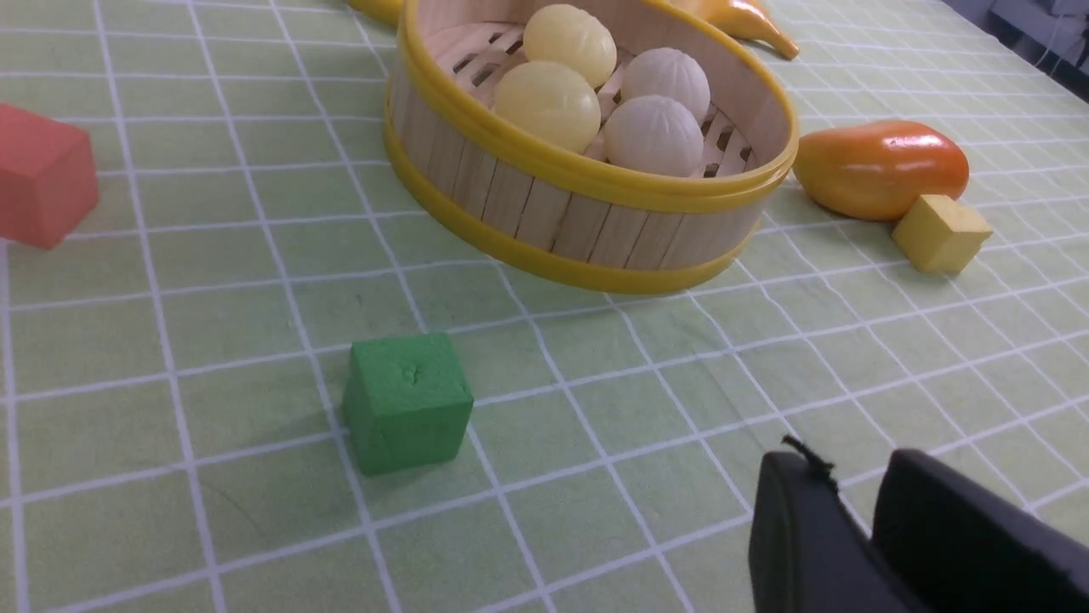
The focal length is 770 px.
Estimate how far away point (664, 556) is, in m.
0.283
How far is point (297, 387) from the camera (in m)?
0.288
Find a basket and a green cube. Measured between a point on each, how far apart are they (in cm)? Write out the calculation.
Basket: at (596, 212), depth: about 34.7 cm
Green cube: at (407, 413), depth: about 25.3 cm
Gap across the image: about 10.4 cm
Depth gap = 34.7 - 25.3 = 9.4 cm
Total distance = sqrt(gap across the image^2 + depth gap^2) = sqrt(10.4^2 + 9.4^2) = 14.0 cm
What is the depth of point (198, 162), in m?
0.360
